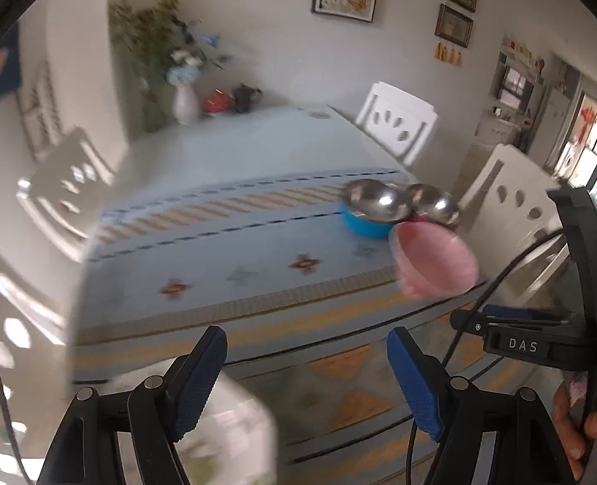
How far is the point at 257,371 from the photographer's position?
27.3 cm

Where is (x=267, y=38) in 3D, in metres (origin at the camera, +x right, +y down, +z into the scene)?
(-0.120, -0.762, 0.750)

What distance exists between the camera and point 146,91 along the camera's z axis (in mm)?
677

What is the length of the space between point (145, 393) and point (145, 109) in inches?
38.66

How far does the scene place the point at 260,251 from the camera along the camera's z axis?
40.3 cm

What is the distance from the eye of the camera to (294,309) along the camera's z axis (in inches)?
13.19

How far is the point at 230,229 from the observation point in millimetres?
435

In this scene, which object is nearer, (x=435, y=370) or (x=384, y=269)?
(x=435, y=370)

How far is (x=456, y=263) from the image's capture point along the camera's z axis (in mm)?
358

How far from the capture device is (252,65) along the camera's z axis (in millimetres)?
811

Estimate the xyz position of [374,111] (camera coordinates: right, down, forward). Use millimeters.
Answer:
(284, -506, 881)

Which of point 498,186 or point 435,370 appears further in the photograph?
point 498,186

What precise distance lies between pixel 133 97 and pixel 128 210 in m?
0.536

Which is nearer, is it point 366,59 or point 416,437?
point 416,437

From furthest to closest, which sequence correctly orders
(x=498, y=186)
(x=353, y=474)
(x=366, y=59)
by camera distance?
(x=366, y=59)
(x=498, y=186)
(x=353, y=474)

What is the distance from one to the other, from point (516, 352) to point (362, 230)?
1.028 ft

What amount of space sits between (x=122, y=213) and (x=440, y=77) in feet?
4.865

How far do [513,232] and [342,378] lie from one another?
2.134 feet

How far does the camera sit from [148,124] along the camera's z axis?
0.767 meters

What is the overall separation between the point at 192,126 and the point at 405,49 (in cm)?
98.7

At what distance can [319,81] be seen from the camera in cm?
93.9

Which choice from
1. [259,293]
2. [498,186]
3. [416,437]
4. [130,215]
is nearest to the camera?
[416,437]

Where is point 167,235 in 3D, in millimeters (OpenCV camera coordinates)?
(-229, -15, 418)
